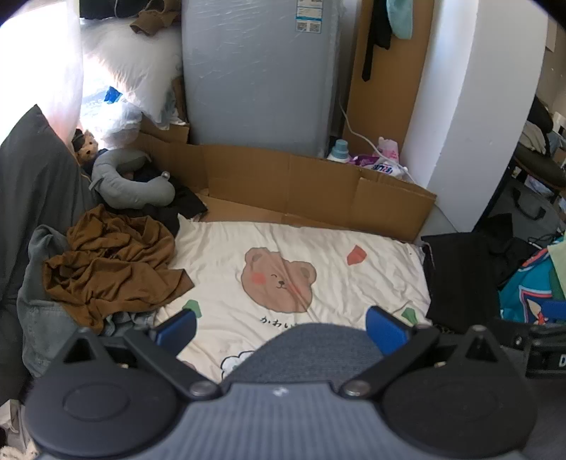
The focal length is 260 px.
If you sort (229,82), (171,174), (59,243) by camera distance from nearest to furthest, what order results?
(59,243)
(229,82)
(171,174)

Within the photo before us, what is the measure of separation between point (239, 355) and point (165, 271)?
11.47 inches

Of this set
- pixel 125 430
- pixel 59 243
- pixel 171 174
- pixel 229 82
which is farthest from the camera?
pixel 171 174

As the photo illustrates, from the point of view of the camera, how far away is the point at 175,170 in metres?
0.835

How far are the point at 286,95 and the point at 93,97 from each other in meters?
0.676

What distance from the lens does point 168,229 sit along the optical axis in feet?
2.286

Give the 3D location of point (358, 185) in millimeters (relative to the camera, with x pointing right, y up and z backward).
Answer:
(216, 183, -709)

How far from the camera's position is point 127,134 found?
2.232 feet

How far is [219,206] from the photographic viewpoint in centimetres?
89.3

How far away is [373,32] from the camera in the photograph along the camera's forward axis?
564 mm

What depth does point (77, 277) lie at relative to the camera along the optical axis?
522 mm

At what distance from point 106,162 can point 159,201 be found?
220mm

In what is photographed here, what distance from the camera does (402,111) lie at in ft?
2.458

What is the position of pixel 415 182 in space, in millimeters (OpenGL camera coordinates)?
(413, 211, -720)

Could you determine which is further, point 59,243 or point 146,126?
point 146,126

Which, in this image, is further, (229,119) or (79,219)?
(229,119)

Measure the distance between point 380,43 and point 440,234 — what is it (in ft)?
2.031

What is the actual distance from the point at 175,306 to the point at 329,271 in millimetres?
415

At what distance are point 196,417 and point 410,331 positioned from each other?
0.084 meters

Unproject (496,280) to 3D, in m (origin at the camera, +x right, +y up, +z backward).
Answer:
(0.653, -0.089, -0.601)

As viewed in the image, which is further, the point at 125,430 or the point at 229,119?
the point at 229,119

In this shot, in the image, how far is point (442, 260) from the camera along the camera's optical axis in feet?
2.042

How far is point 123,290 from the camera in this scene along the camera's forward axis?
55.0 centimetres
